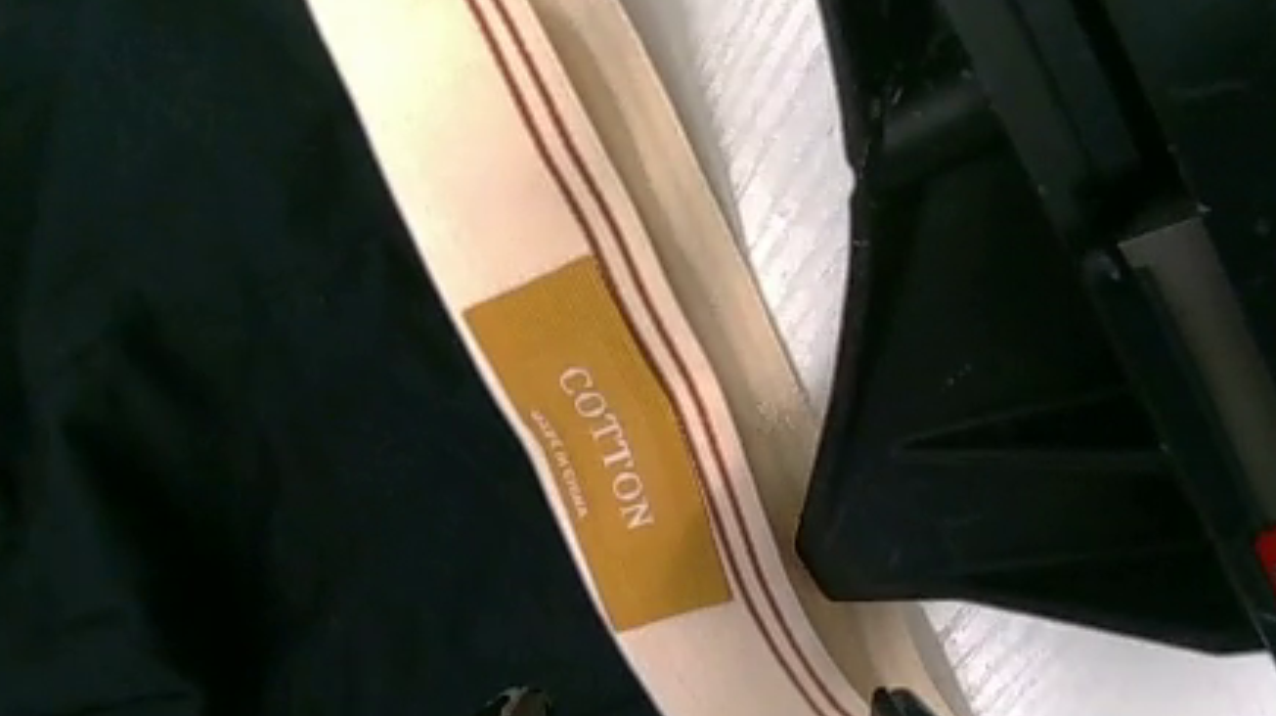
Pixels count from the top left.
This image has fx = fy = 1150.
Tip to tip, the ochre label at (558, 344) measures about 55 mm.
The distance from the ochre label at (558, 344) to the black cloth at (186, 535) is 73 mm.
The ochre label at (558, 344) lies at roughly 167 mm from the camera.
